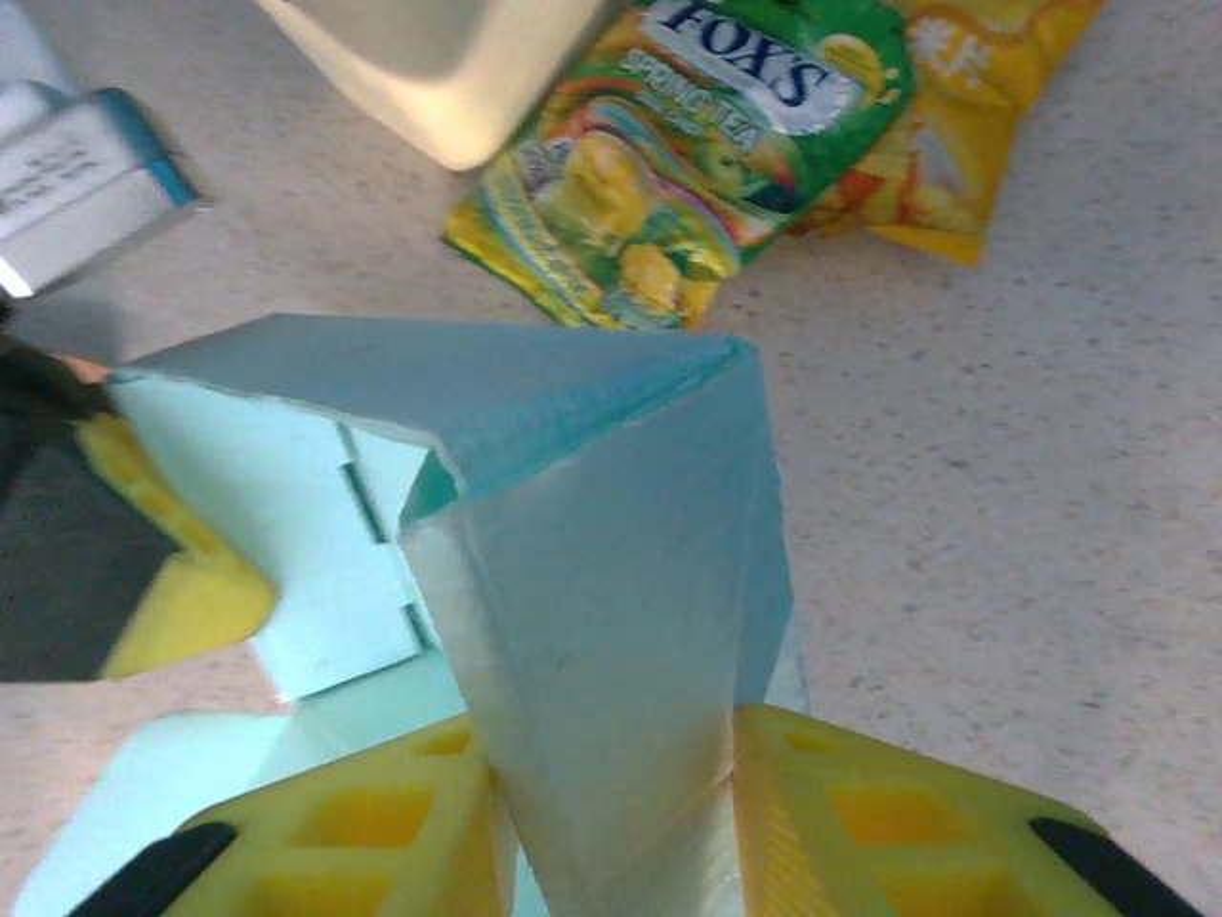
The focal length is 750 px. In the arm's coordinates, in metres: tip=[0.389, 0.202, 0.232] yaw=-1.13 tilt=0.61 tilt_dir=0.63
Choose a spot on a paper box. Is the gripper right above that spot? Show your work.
Paper box: pixel (571, 574)
Going straight down, the gripper lands at: (624, 744)
Offset right in the image ≈ -0.002 m
Offset up in the image ≈ 0.021 m
Image right, in the arm's axes = (cos(yaw), sin(yaw)) = (cos(-1.13), sin(-1.13)) = (0.427, -0.904)
Image up, in the arm's axes = (-sin(yaw), cos(yaw)) = (0.904, 0.427)
Move = offset right · image right + offset up · image up = -0.002 · (0.427, -0.904) + 0.021 · (0.904, 0.427) = (0.018, 0.011) m
New position = tip + move = (0.389, 0.202) + (0.018, 0.011) = (0.407, 0.213) m
Length of the move = √(0.018² + 0.011²) = 0.021 m
Lined up (within 0.02 m)? 0.021 ≥ 0.02, so no
